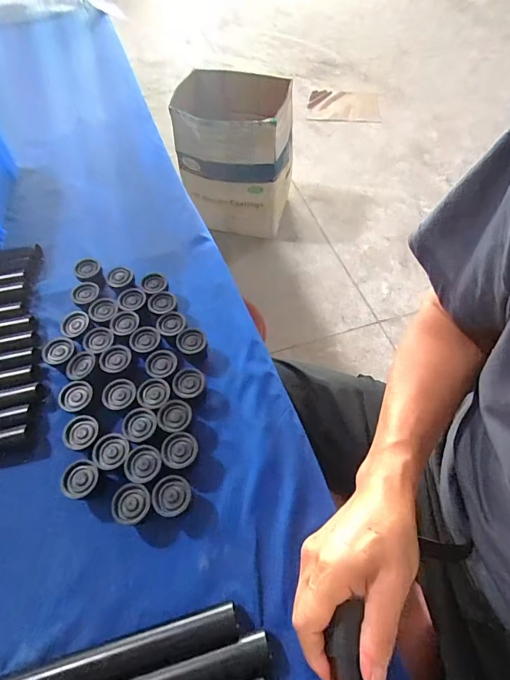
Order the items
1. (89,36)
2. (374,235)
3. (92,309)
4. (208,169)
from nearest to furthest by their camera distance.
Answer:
1. (92,309)
2. (89,36)
3. (208,169)
4. (374,235)

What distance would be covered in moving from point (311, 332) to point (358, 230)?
529mm

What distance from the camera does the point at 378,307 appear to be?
4.355 ft

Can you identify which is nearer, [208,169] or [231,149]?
[231,149]

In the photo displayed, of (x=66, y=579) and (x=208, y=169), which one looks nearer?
(x=66, y=579)

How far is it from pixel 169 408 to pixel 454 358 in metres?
0.290

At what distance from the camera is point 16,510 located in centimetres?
36.8

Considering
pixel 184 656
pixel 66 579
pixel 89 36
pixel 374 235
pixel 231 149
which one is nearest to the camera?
pixel 184 656

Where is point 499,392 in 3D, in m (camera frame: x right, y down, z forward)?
(0.194, 0.041, 0.294)

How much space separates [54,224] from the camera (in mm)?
575

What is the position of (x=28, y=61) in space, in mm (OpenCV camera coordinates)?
(-624, -769, 1020)

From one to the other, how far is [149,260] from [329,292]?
37.19 inches

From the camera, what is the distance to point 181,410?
38.9 centimetres

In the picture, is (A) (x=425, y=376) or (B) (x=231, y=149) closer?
(A) (x=425, y=376)

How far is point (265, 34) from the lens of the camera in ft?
6.950

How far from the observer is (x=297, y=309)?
4.349ft

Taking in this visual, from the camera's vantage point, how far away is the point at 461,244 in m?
0.322

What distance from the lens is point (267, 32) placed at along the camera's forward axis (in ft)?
6.939

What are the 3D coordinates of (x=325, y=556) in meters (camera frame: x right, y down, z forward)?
(0.051, 0.155, 0.266)

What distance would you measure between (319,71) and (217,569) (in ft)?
7.852

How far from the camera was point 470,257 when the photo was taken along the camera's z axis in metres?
0.316

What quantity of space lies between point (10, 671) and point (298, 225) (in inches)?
58.07

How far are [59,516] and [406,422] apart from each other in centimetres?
34.7
